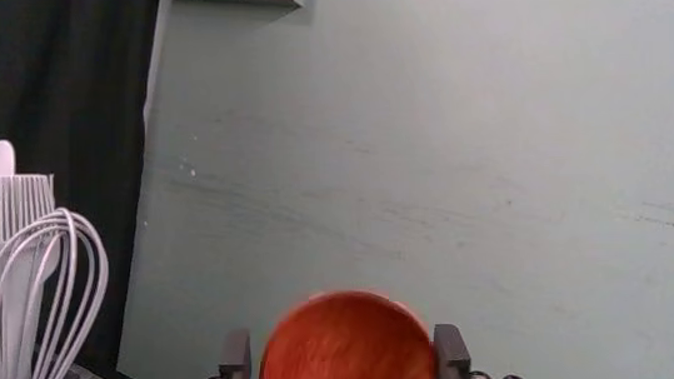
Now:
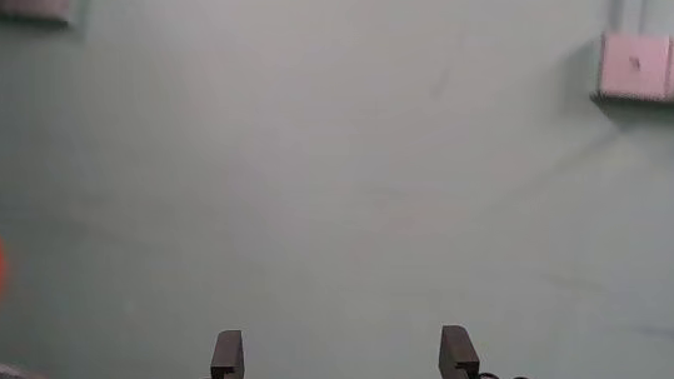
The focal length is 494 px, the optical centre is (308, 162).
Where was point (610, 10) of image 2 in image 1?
out of view
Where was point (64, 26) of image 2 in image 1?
[293, 8]
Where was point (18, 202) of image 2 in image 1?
[241, 189]
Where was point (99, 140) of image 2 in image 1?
[324, 131]
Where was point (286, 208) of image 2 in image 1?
[543, 223]
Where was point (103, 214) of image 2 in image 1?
[325, 210]
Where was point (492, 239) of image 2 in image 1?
out of view
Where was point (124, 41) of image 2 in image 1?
[355, 23]
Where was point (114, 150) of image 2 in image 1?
[340, 142]
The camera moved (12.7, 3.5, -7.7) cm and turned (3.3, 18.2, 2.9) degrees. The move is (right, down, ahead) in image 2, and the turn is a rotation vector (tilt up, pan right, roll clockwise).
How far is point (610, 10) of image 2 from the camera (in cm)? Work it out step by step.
Match in image 1: out of view, so can't triangulate
Depth ≈ 71.8 cm
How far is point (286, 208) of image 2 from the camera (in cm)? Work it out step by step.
Match in image 1: (543, 223)
Lens distortion: small
With the camera's turn undone = (543, 223) rotated by (-3.3, -18.2, -2.9) degrees = (375, 238)
Disparity in x = 375 - 286 = 89 px
Pixels from centre = 375 - 308 = 67 px
Depth = (focal length * move right - pixels from centre * move ahead) / disparity = (494 * 12.7 - 67 * (-7.7)) / 89 = (6273.8 - (-515.9)) / 89 = 6789.7 / 89 = 76.3 cm
